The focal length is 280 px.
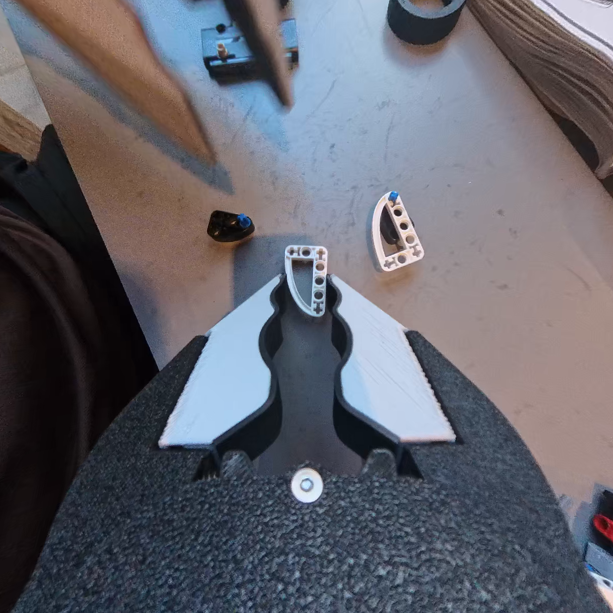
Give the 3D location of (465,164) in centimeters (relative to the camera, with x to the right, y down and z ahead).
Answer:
(9.2, -8.2, 16.1)

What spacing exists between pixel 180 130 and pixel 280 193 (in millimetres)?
70

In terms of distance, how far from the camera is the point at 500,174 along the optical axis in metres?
0.159

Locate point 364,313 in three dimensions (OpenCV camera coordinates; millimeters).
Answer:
(22, 3, 107)

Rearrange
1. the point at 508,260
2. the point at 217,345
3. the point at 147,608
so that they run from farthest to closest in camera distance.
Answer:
the point at 508,260
the point at 217,345
the point at 147,608

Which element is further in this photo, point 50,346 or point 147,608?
point 50,346

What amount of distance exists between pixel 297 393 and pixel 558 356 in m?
0.141

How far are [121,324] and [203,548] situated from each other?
26.3cm

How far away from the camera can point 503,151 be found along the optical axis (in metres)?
0.160

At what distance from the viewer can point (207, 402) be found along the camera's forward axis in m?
0.072

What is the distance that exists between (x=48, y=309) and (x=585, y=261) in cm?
34.1

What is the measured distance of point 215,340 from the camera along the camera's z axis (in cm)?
9.3

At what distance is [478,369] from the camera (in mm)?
149

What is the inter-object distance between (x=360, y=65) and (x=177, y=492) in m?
0.223

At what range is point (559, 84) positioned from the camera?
150mm

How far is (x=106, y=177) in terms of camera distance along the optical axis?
16.8 cm

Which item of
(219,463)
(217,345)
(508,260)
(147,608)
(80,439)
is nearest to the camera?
(147,608)

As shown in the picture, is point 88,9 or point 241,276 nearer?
point 88,9

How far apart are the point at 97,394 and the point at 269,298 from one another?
18.5cm

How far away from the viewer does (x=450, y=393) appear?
0.074m

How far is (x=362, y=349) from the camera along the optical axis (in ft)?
0.293

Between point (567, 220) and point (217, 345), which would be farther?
point (567, 220)

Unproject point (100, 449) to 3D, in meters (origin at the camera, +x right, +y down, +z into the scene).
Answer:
(-0.045, 0.031, 0.061)
